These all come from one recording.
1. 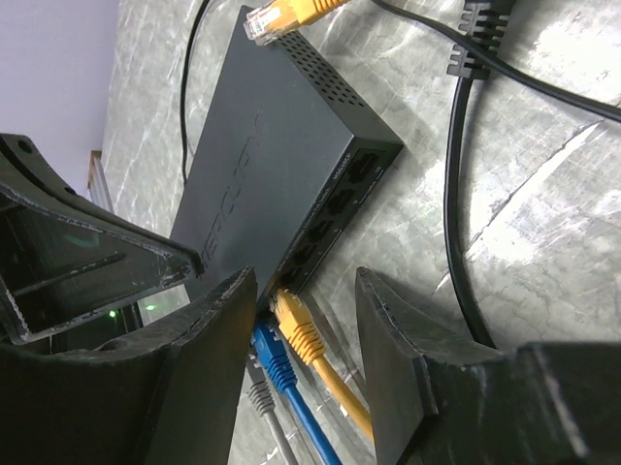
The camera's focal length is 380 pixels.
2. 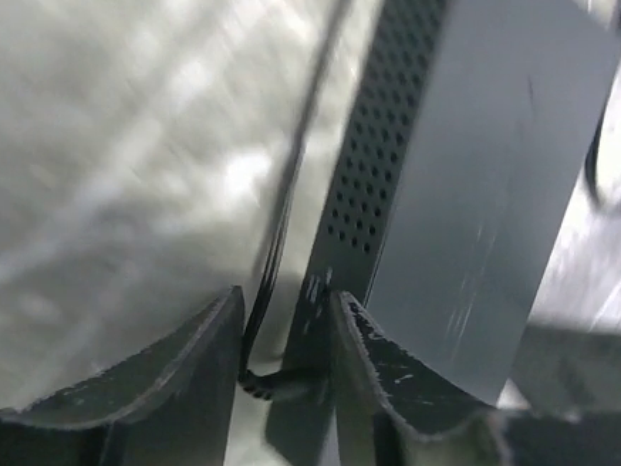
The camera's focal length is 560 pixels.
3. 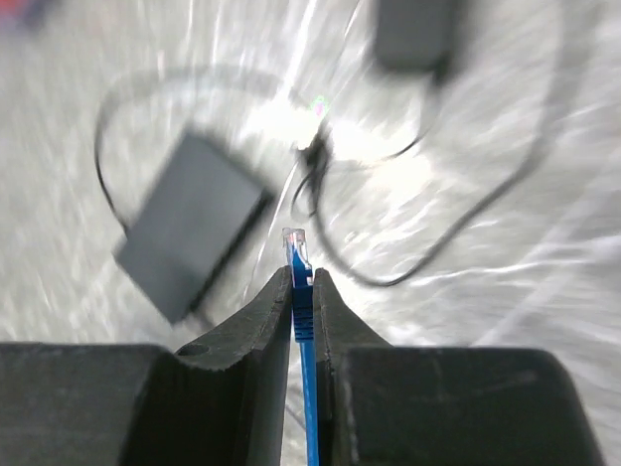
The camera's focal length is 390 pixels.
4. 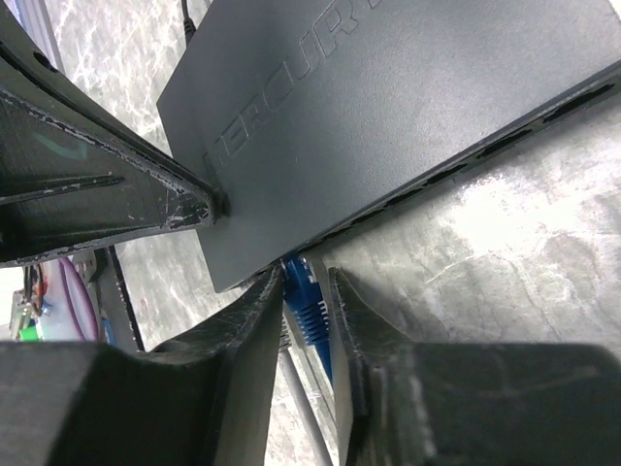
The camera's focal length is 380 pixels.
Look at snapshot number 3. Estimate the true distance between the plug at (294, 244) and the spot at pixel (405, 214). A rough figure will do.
Estimated: 7 inches.
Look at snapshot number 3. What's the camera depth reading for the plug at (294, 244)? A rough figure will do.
It's about 6 inches away.
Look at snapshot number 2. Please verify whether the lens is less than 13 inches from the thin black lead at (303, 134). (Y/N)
Y
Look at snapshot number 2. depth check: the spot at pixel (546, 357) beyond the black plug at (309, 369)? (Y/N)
Y
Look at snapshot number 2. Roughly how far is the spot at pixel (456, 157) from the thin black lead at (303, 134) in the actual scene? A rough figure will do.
roughly 2 inches
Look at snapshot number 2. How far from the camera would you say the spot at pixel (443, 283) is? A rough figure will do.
Around 7 inches.
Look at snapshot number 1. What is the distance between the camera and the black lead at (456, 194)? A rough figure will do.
The depth is 5 inches.
